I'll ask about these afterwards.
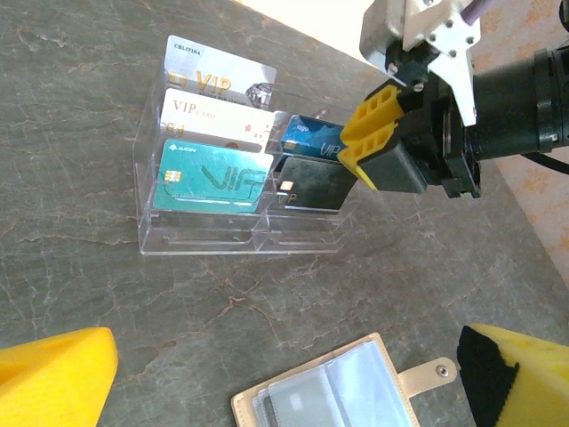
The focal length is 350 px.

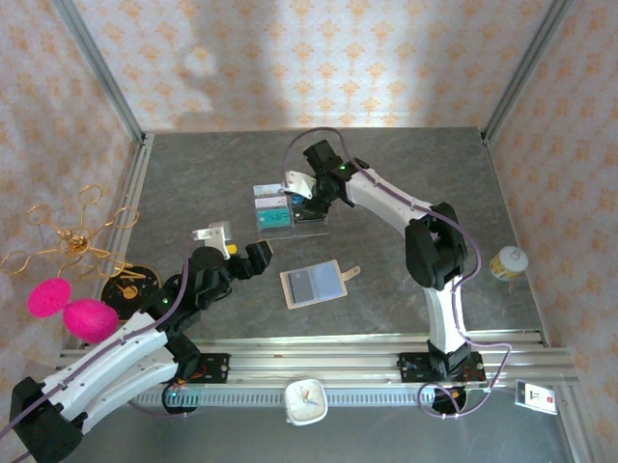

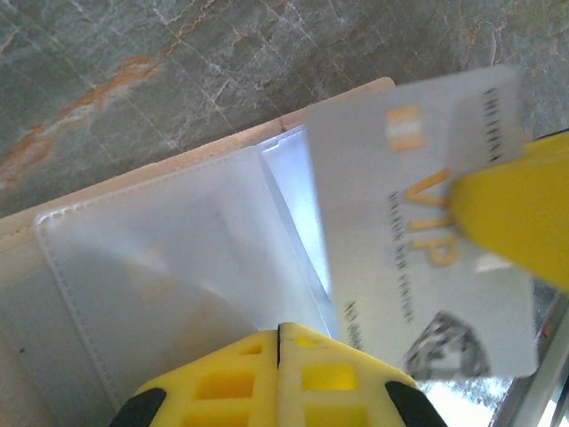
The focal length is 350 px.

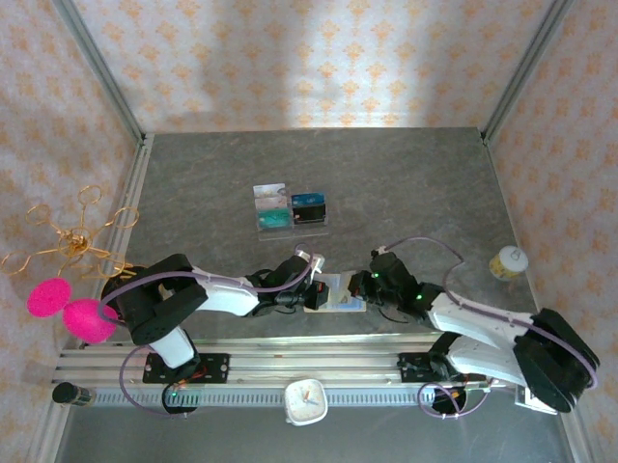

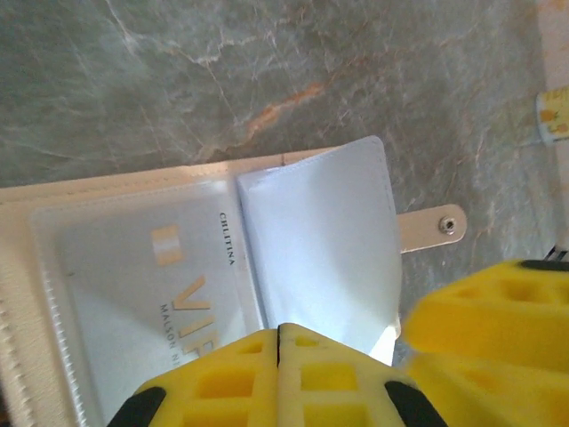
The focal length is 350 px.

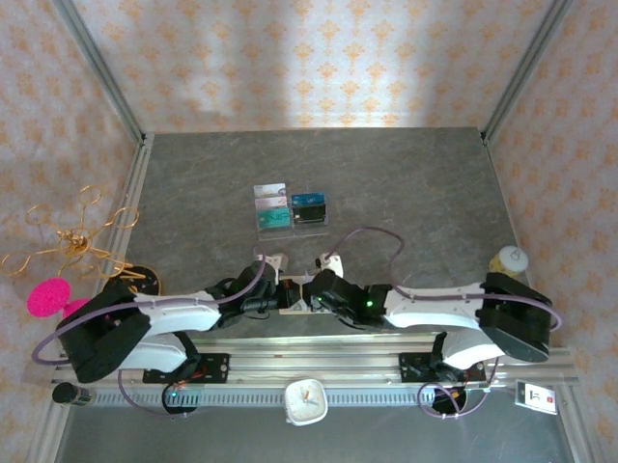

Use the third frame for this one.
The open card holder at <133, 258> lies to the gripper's left.
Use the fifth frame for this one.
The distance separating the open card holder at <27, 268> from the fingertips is 67 millimeters.
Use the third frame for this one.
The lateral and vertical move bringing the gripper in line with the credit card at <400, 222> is 32 millimeters right and 28 millimeters up.
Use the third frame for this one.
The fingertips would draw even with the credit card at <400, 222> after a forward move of 17 millimeters.
